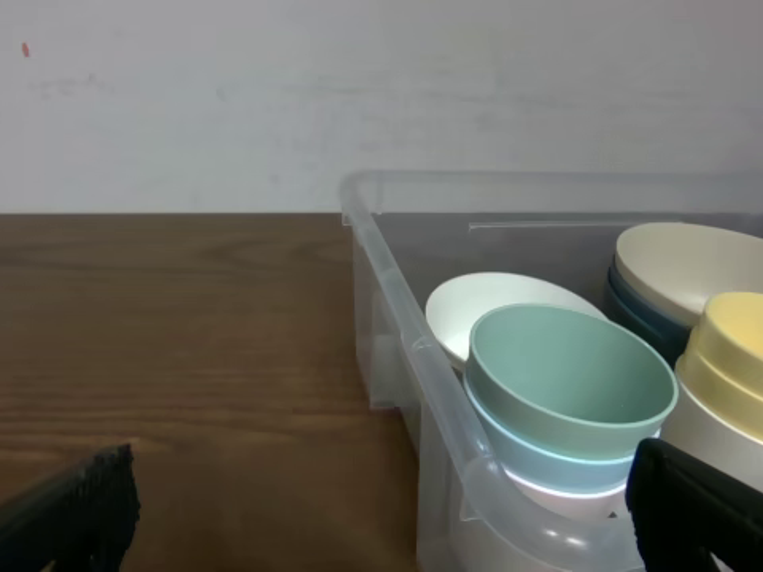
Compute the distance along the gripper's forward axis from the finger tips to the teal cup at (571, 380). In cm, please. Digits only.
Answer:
11.8
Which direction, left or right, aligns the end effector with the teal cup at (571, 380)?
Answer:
right
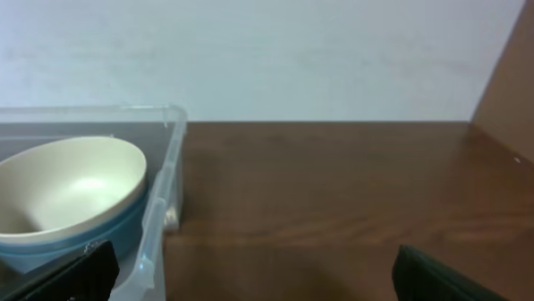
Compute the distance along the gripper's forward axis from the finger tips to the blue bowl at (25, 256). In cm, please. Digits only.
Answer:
11.0
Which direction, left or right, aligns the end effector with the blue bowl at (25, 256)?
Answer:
left
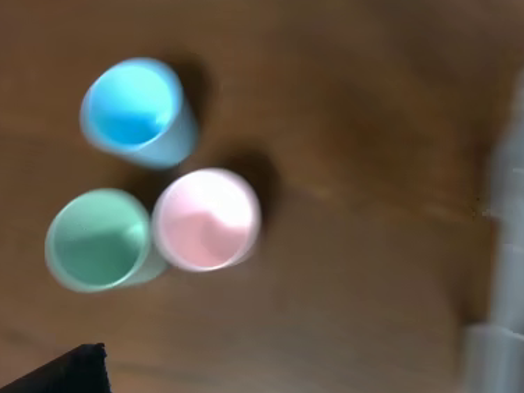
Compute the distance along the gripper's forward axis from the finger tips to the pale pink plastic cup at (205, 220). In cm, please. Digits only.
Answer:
30.9
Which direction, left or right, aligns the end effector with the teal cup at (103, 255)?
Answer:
left
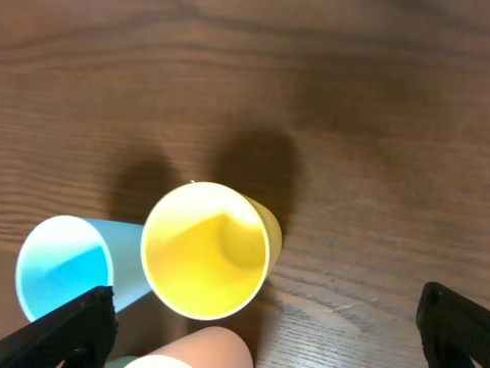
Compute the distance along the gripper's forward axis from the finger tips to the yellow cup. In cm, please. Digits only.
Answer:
14.8
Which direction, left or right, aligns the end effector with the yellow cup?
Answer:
left
